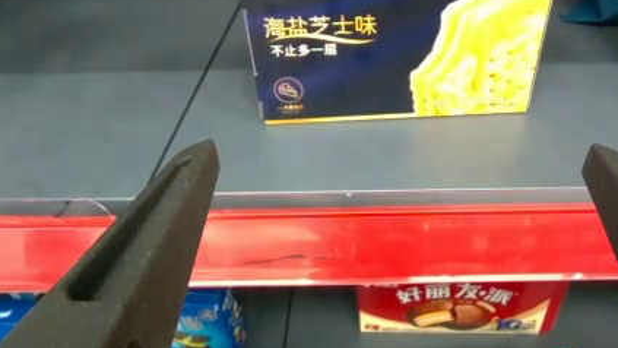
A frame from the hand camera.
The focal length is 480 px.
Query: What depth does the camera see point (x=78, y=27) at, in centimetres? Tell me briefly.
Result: Its depth is about 43.5 centimeters.
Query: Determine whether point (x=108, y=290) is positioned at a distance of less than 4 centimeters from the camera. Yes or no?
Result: no
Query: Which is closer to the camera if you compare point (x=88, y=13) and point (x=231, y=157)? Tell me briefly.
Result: Point (x=231, y=157) is nearer the lens.
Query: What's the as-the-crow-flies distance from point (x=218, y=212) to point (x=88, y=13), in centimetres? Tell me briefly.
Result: Estimated: 30.1 centimeters.
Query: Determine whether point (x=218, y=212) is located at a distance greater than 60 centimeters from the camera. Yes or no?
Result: no
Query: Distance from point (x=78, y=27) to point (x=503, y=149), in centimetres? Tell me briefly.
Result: 36.6 centimeters
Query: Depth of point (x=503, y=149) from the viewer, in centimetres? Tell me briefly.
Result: Around 26.1 centimeters.
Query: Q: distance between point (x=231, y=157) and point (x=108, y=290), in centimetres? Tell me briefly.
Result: I'd say 19.4 centimeters.
